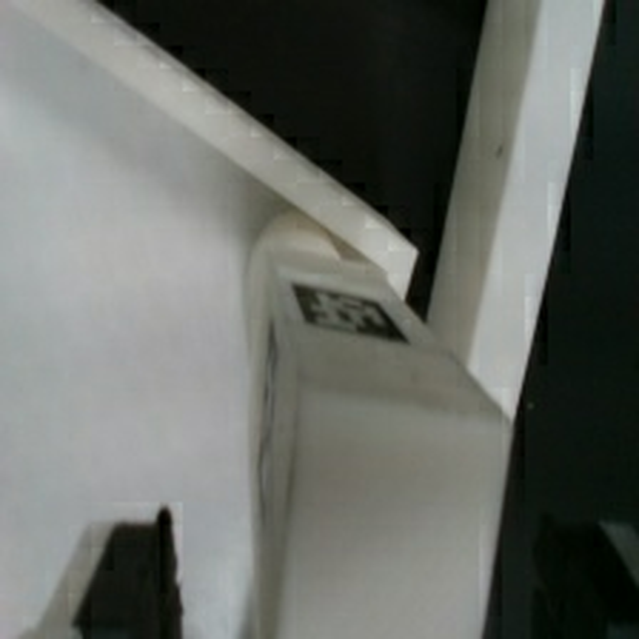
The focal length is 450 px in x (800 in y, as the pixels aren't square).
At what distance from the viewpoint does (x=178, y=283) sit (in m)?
0.14

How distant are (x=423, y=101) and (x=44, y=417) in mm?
135

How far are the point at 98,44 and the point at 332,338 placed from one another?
3.77 inches

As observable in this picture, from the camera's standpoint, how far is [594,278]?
181 millimetres

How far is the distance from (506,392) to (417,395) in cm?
9.5

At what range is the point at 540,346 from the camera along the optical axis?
18.0 centimetres

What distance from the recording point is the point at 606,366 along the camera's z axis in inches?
7.42

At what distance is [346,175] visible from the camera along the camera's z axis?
0.15m

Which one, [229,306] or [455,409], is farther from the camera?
[229,306]

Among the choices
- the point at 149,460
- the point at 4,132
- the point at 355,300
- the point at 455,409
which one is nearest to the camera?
the point at 455,409

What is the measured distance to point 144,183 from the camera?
0.14 m

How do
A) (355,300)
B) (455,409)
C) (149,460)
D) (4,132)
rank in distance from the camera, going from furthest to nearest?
(149,460)
(4,132)
(355,300)
(455,409)

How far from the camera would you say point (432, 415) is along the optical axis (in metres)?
0.06

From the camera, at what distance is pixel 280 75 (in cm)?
14.3

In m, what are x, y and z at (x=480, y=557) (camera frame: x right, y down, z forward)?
(0.022, 0.019, 0.064)

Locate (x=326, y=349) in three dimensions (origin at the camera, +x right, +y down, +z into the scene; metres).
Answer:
(0.000, 0.003, 0.066)

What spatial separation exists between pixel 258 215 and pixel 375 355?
0.08 metres

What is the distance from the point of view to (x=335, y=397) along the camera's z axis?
2.20 inches

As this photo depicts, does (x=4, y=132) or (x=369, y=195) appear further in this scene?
(x=369, y=195)

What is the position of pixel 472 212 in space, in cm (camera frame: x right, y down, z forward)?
(4.8, -1.9, 14.8)

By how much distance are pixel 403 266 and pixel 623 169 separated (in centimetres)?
10.3

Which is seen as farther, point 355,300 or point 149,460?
point 149,460

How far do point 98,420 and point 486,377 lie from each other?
12.3 centimetres
